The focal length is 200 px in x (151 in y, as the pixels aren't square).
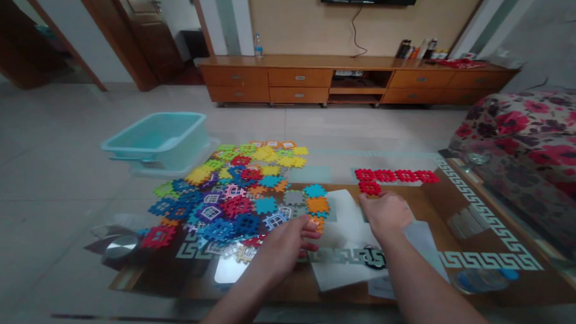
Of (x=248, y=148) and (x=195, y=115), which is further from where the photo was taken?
(x=248, y=148)

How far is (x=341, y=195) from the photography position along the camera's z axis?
0.748 metres

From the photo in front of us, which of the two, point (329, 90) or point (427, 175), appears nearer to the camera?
point (427, 175)

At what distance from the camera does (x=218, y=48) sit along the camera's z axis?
67.53 inches

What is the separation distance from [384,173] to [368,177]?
2.16 inches

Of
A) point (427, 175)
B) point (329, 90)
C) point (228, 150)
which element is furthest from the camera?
point (329, 90)

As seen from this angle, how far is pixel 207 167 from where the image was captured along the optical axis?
58.8cm

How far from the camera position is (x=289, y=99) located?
1775 mm

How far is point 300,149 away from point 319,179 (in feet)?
0.549

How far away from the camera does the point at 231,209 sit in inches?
18.89

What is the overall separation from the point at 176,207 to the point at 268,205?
0.692 feet

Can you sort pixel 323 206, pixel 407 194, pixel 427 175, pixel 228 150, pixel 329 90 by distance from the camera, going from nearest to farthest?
pixel 323 206
pixel 427 175
pixel 228 150
pixel 407 194
pixel 329 90

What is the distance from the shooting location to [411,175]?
573 mm

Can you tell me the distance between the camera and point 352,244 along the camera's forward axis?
0.595 m

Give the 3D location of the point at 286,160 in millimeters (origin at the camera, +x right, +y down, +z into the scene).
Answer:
(-5, -7, 622)

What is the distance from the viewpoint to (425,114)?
180.3 centimetres

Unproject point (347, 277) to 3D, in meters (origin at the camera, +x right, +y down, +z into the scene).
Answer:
(0.156, 0.395, 0.535)

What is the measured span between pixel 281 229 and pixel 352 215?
460 mm

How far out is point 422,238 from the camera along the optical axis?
0.736 metres

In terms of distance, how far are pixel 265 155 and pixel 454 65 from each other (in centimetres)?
201.5

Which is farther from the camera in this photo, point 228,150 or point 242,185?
point 228,150

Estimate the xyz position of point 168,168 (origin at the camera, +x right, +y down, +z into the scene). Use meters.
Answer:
(-0.322, 0.023, 0.560)

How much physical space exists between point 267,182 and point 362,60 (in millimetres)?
1955
